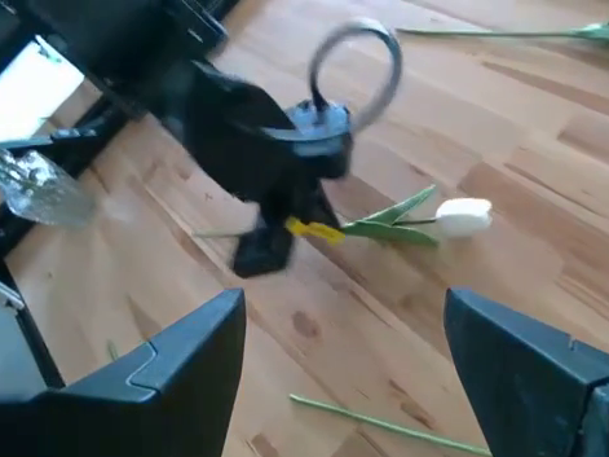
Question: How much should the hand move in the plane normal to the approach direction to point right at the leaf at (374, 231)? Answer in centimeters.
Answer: Right: 4.8 cm; down: 8.9 cm

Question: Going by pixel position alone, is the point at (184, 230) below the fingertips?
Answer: No

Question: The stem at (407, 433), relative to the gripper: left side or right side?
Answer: Right

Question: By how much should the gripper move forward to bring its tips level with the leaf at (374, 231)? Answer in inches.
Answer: 11.8 in

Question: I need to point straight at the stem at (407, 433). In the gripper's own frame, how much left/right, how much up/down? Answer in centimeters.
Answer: Right: 6.5 cm; down: 21.9 cm

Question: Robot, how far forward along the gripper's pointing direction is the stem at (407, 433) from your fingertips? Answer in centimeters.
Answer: 17.0 cm

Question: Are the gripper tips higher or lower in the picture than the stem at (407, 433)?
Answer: Higher

